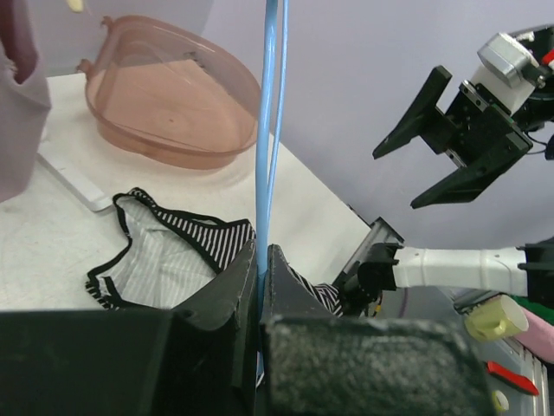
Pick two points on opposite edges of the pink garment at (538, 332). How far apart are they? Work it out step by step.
Actual size ~ 8.7 cm
Opposite edges: (529, 349), (545, 322)
Apparent size = sqrt((545 - 529)**2 + (349 - 322)**2) = 31 px
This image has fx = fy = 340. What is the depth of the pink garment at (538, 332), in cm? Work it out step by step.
Depth = focal length * actual size / apparent size = 340 * 8.7 / 31 = 95.4 cm
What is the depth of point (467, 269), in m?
0.531
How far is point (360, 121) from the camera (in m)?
0.853
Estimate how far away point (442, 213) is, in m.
0.838
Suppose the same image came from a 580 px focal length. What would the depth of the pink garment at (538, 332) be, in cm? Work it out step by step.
Depth = focal length * actual size / apparent size = 580 * 8.7 / 31 = 162.8 cm
